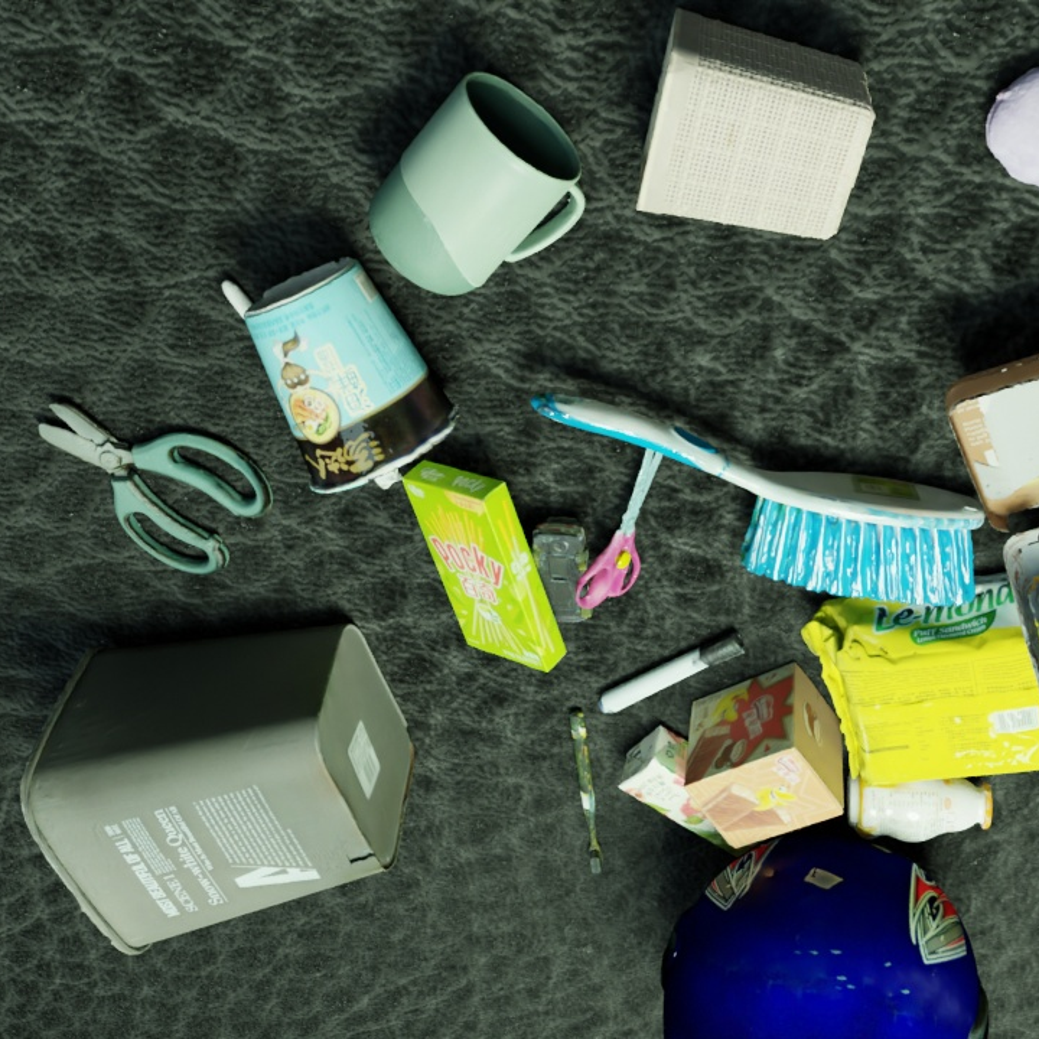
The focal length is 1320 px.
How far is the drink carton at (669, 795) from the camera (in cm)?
106.5
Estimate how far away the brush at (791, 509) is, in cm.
87.8
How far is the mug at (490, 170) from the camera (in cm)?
77.3
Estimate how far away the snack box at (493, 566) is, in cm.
94.0
